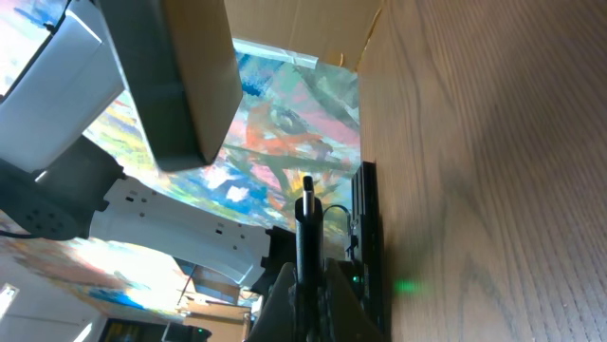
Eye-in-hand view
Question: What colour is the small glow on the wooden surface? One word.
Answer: Green

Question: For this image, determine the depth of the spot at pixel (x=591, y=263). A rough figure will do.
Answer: about 17 cm

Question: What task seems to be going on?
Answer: A robot gripper seems to be moving over a wooden table, but the exact task isn't clear.

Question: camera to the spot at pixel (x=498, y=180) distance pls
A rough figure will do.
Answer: about 24 cm

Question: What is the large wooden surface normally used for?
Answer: Putting things on

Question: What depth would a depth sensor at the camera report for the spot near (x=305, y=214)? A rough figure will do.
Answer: about 8 cm

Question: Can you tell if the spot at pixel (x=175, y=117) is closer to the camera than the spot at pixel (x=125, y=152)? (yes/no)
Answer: yes

